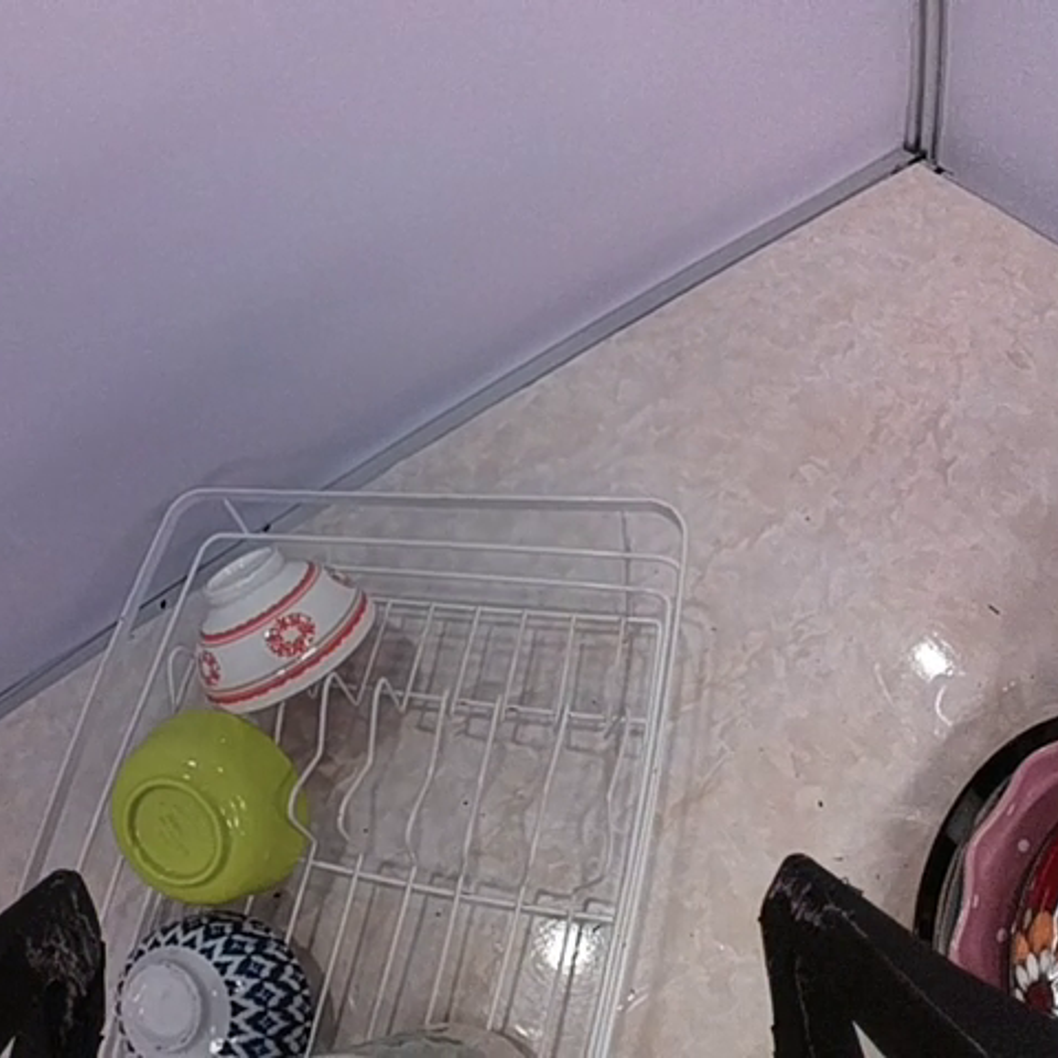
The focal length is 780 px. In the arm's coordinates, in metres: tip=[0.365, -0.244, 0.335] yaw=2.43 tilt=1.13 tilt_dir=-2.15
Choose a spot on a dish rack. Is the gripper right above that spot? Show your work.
Dish rack: at (477, 754)
Spot straight below the gripper: (599, 996)
Offset right in the picture ~ -0.059 m
Offset up in the picture ~ 0.148 m
Picture right, in the arm's axes = (cos(yaw), sin(yaw)) = (cos(2.43), sin(2.43)) = (-0.757, 0.653)
Picture up, in the arm's axes = (-sin(yaw), cos(yaw)) = (-0.653, -0.757)
Move = offset right * picture right + offset up * picture up = -0.059 * (-0.757, 0.653) + 0.148 * (-0.653, -0.757) = (-0.052, -0.151) m
New position = tip + move = (0.365, -0.244) + (-0.052, -0.151) = (0.313, -0.395) m
Distance to move = sqrt((-0.052)**2 + (-0.151)**2) = 0.160 m
Lined up (within 0.02 m)? 0.160 >= 0.02, so no
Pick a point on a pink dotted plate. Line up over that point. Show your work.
Pink dotted plate: at (981, 924)
Spot straight below the gripper: (599, 996)
Offset right in the picture ~ 0.186 m
Offset up in the picture ~ -0.007 m (measured parallel to the ground, though from here the point appears above the landing spot)
Picture right, in the arm's axes = (cos(yaw), sin(yaw)) = (cos(2.43), sin(2.43)) = (-0.757, 0.653)
Picture up, in the arm's axes = (-sin(yaw), cos(yaw)) = (-0.653, -0.757)
Move = offset right * picture right + offset up * picture up = 0.186 * (-0.757, 0.653) + (-0.007) * (-0.653, -0.757) = (-0.136, 0.127) m
New position = tip + move = (0.365, -0.244) + (-0.136, 0.127) = (0.229, -0.117) m
Distance to move = sqrt((-0.136)**2 + 0.127**2) = 0.186 m
Lined up already (within 0.02 m)? 0.186 >= 0.02, so no
